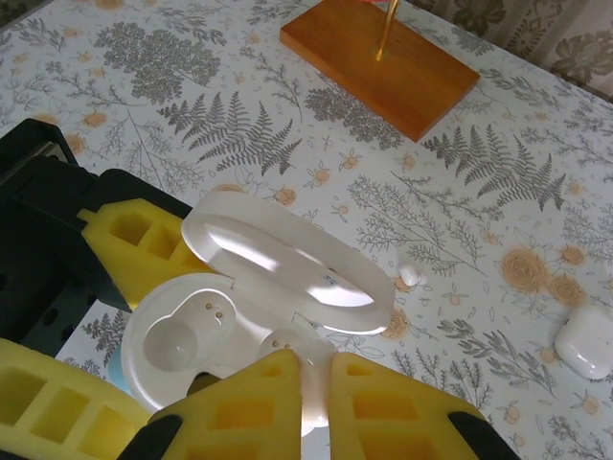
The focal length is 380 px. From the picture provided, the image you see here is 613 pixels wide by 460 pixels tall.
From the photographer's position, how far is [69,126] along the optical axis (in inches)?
15.31

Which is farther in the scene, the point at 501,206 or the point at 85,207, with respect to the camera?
the point at 501,206

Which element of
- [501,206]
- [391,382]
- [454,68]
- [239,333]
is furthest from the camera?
[454,68]

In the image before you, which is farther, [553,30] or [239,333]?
[553,30]

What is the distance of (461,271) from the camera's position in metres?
0.350

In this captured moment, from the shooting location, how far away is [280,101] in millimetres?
419

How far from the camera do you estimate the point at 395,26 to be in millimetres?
455

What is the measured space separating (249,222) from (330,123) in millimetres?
348

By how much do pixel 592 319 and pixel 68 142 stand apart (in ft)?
1.718

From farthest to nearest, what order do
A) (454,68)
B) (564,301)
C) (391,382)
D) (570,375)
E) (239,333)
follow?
(454,68), (564,301), (570,375), (239,333), (391,382)

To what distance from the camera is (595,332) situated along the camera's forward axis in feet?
1.030

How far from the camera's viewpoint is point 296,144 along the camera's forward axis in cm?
39.7

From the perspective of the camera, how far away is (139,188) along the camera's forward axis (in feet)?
0.389

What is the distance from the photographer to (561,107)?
0.443 meters

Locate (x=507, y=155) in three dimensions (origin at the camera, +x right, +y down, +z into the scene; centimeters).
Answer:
(21.8, -8.1, 40.8)

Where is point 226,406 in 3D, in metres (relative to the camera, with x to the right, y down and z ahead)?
(-0.016, 0.033, 0.070)

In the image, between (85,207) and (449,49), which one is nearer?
(85,207)

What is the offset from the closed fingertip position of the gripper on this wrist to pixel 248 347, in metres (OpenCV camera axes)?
(-0.018, -0.003, 0.010)

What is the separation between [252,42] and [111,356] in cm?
37.6

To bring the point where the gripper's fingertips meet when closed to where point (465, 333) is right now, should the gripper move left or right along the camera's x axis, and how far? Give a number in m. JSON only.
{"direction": "right", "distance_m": 0.136}

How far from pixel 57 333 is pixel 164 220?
0.067 m

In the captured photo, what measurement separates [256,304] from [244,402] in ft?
0.130

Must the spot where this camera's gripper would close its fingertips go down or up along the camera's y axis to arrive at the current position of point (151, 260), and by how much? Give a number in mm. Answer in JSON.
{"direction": "up", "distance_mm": 26}

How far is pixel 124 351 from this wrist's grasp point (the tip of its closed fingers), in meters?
0.048

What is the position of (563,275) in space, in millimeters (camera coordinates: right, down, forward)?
(244, 44, 355)

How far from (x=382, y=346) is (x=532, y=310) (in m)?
0.145

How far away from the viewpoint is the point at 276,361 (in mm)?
84
